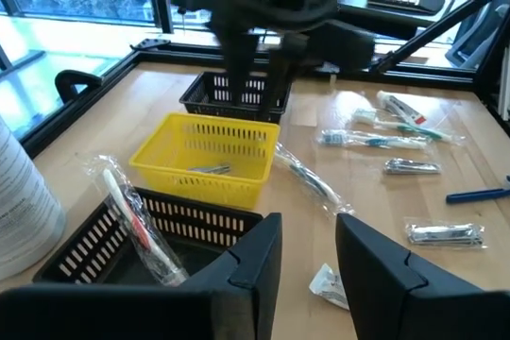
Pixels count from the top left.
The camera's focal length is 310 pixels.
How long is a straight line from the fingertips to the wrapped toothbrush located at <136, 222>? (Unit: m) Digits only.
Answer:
0.221
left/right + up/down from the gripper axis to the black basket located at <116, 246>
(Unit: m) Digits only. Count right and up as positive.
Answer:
-0.172, -0.116
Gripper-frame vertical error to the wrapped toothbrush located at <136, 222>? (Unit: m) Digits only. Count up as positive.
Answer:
-0.082
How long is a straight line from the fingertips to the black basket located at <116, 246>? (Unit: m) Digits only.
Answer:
0.263
